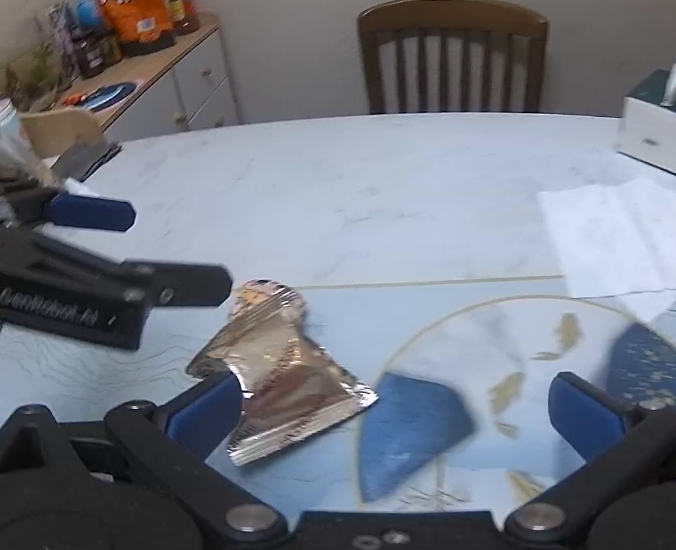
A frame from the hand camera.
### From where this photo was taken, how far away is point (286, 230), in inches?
17.8 in

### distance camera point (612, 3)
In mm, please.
937 mm

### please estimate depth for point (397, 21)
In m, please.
1.035 m

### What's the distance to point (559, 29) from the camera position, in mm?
1015 mm

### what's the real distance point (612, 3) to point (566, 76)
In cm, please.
24.0 cm

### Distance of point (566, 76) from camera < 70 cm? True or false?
false

